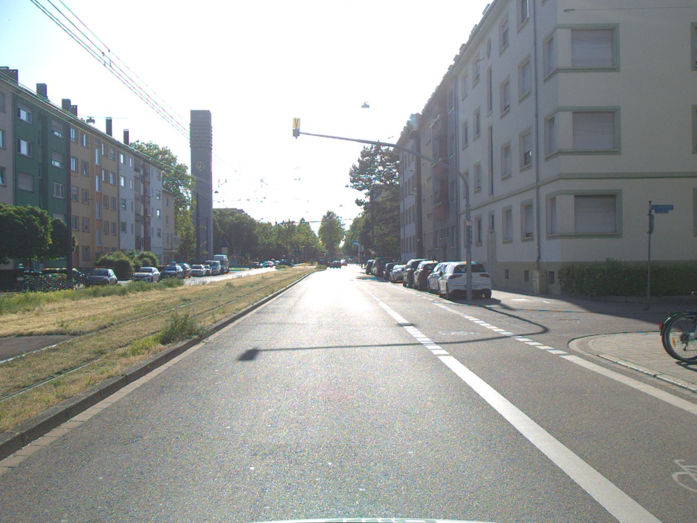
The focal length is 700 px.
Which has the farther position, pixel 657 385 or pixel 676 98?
pixel 676 98

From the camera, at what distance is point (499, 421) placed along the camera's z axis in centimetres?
677

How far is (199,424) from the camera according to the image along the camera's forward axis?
6.77m

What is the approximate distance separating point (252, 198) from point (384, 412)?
140 feet

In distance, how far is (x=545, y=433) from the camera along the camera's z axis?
6259 mm

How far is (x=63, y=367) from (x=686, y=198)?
2504 cm

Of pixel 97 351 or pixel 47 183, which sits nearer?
pixel 97 351

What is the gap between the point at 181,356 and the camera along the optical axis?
38.2 ft

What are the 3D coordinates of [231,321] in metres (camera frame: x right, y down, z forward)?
(-2.95, 1.43, 17.63)

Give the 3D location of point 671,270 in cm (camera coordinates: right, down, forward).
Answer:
(1056, 27, 2303)

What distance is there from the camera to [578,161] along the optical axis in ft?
90.8

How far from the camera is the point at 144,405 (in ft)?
24.8

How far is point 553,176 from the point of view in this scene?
1117 inches

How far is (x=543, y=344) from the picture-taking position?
1289 centimetres

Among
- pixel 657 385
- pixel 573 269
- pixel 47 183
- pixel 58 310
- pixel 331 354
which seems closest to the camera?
pixel 657 385

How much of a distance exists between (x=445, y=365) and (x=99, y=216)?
244 feet

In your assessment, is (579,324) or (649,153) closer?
(579,324)

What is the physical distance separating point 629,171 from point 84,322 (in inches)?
824

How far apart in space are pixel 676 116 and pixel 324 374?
23.5m

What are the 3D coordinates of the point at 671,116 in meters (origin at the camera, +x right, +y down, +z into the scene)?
(12.68, -5.43, 27.72)

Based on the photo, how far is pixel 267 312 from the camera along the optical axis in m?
21.7

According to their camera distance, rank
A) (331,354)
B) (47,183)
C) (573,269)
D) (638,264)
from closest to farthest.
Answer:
(331,354)
(638,264)
(573,269)
(47,183)

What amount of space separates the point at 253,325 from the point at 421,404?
393 inches
